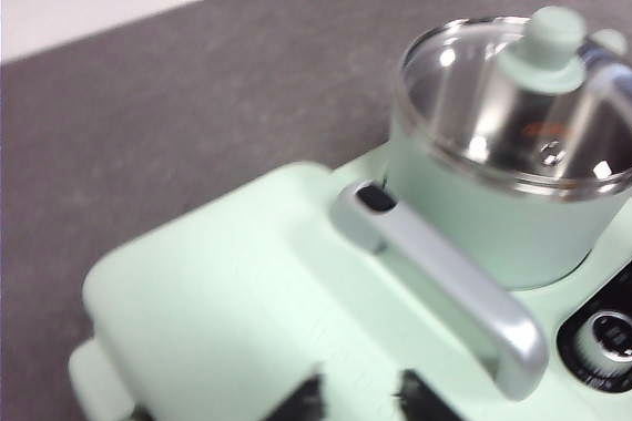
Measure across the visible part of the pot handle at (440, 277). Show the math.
Actual size ≈ 13.7 cm
Edges: (348, 186), (541, 377)
Apparent size = √((541 - 348)² + (377 - 186)²) = 272 px
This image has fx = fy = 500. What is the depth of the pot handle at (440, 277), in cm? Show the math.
Distance from the camera = focal length × actual size / apparent size = 500 × 13.7 / 272 = 25.2 cm
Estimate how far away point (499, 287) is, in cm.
23.8
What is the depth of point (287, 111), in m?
0.504
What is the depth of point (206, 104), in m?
0.503
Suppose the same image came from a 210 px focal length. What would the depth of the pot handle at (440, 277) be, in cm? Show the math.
Distance from the camera = focal length × actual size / apparent size = 210 × 13.7 / 272 = 10.6 cm
